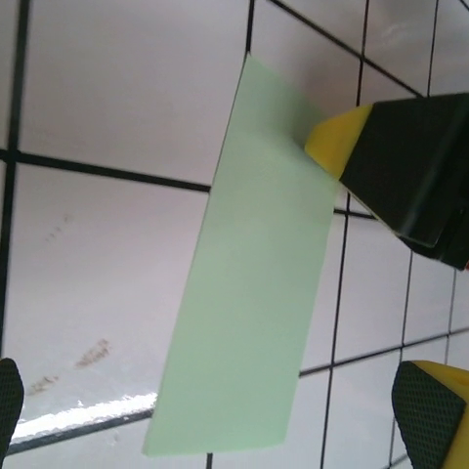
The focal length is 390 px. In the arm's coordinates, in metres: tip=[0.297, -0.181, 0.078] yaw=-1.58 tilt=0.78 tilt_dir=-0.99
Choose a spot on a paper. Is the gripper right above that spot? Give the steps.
Paper: pixel (252, 293)
Spot straight below the gripper: (90, 318)
Error right in the image ≈ 0.087 m
Error up in the image ≈ -0.001 m
Image right, in the arm's axes = (cos(yaw), sin(yaw)) = (cos(-1.58), sin(-1.58)) = (-0.009, -1.000)
Image up, in the arm's axes = (-sin(yaw), cos(yaw)) = (1.000, -0.009)
Move = error right × image right + error up × image up = 0.087 × (-0.009, -1.000) + (-0.001) × (1.000, -0.009) = (-0.002, -0.087) m
New position = tip + move = (0.297, -0.181) + (-0.002, -0.087) = (0.295, -0.268) m
Distance to move = √((-0.002)² + (-0.087)²) = 0.087 m
Lined up (within 0.02 m)? 0.087 ≥ 0.02, so no
